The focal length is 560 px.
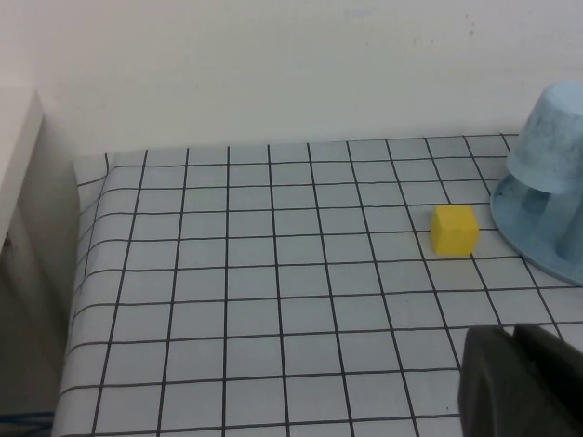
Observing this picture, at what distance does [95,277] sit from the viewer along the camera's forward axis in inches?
21.21

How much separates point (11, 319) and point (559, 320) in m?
0.744

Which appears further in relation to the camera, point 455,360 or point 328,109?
point 328,109

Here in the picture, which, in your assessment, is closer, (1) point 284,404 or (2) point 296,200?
(1) point 284,404

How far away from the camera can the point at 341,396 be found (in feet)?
1.479

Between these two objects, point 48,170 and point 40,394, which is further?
point 40,394

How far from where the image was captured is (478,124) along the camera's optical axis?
716mm

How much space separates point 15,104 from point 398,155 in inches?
17.27

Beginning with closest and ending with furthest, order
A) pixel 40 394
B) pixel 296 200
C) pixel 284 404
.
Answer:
pixel 284 404 → pixel 296 200 → pixel 40 394

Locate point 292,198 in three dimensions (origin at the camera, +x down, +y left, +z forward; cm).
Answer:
(-2.3, -0.1, 63.4)

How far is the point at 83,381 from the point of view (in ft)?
1.494

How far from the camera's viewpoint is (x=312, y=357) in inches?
18.80

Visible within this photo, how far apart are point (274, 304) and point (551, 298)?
26.2 centimetres

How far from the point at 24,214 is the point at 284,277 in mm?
390

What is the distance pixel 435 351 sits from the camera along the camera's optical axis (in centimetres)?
48.6

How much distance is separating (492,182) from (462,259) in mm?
145

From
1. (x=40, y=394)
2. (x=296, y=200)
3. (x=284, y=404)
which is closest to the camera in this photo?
(x=284, y=404)

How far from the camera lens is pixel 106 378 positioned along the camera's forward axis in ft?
1.495

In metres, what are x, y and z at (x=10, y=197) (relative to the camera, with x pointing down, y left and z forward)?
(-0.020, 0.263, 0.536)

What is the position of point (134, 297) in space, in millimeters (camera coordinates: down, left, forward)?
(72, 144, 520)

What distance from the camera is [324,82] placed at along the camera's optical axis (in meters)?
0.651

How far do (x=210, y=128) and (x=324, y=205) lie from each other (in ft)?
0.554

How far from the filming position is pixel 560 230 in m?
0.602
